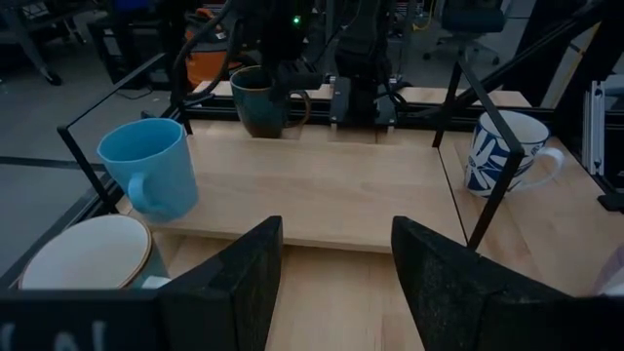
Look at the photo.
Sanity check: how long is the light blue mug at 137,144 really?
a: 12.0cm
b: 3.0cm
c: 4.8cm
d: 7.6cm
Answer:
a
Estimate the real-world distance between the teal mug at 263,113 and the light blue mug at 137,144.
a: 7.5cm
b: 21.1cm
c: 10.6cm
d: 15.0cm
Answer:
b
